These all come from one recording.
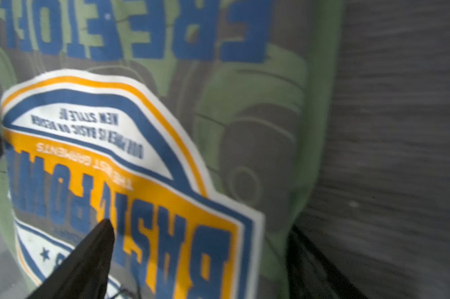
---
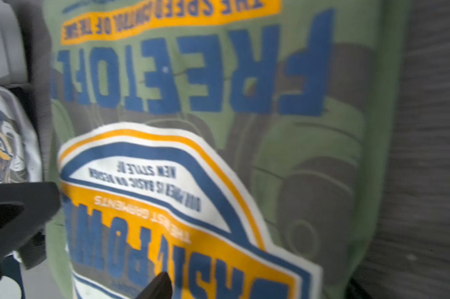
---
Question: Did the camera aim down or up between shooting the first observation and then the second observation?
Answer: Up

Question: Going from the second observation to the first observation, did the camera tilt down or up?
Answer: Down

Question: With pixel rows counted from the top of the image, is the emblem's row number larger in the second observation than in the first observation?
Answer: Yes

